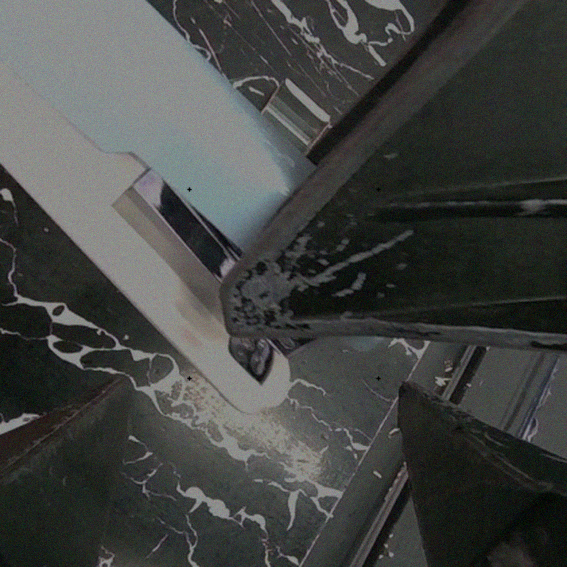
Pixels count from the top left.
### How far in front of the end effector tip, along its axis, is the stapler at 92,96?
1.1 cm.

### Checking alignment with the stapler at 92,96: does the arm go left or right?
Left.

